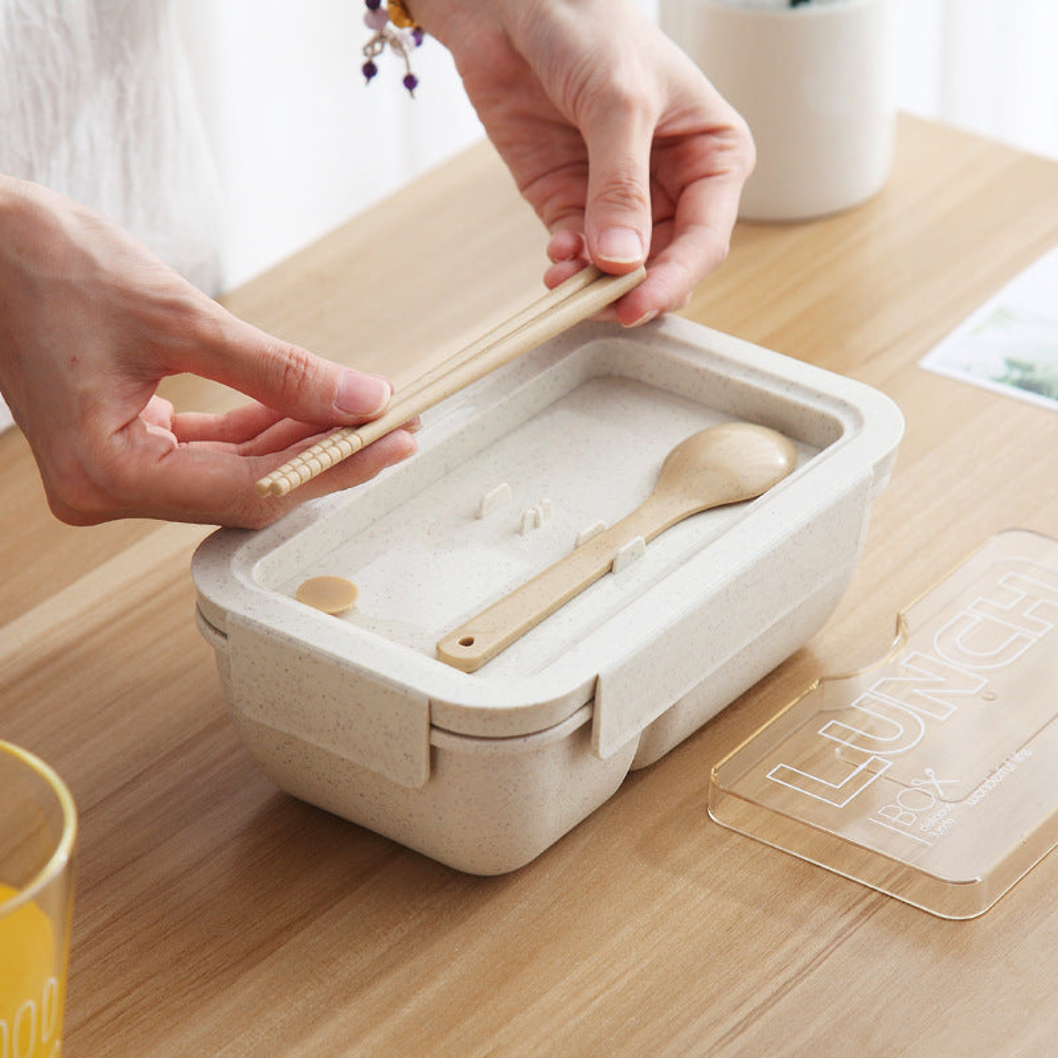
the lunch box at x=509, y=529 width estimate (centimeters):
11.1
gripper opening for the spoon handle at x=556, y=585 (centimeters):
1.0
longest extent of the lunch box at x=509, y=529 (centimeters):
19.7
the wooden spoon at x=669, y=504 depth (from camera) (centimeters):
75.9
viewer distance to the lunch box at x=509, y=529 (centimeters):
76.2
